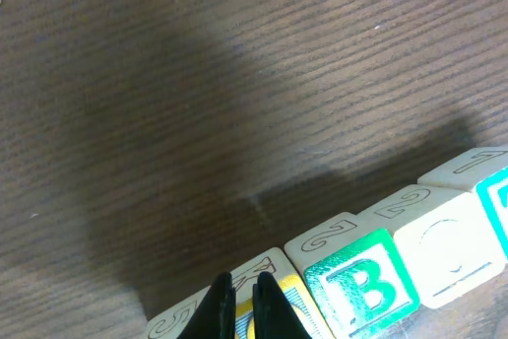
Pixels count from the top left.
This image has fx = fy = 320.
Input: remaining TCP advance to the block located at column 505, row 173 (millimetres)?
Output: 21 mm
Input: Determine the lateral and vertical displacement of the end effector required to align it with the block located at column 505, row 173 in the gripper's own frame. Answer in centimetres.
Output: 8.6 cm right; 2.9 cm up
